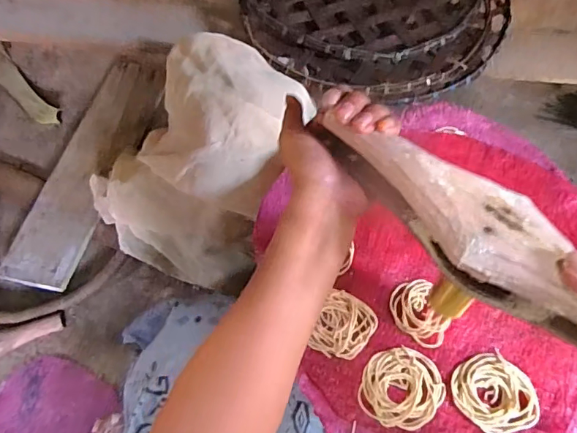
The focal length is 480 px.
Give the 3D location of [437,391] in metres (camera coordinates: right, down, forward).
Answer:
(0.135, 0.158, 0.427)

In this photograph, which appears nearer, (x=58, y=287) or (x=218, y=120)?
(x=218, y=120)

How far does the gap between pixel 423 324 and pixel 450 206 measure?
7.13 inches

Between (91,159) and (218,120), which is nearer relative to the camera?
(218,120)

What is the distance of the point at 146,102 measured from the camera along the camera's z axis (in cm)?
108.0

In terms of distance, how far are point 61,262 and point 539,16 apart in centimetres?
112.3

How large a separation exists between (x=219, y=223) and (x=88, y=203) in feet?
1.35

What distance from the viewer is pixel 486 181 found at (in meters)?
0.33

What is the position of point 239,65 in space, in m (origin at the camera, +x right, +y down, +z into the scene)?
(-0.058, -0.181, 0.587)

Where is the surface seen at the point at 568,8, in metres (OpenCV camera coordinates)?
(0.620, -0.459, 1.054)

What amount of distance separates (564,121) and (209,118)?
0.86 m

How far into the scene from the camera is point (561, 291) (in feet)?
0.94

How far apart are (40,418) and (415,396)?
657mm

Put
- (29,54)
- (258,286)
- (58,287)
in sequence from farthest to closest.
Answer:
(29,54) → (58,287) → (258,286)

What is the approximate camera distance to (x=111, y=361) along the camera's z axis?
82.9cm

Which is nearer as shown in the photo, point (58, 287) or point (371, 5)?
point (371, 5)

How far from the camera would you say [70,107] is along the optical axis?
1.11 m

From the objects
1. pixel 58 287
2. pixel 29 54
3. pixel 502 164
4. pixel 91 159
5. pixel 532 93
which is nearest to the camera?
pixel 502 164

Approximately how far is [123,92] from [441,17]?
0.71 metres

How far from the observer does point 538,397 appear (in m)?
0.43

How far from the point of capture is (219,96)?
1.892 ft

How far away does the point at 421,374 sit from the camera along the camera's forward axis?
0.43 m

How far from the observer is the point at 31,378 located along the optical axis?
0.82 meters
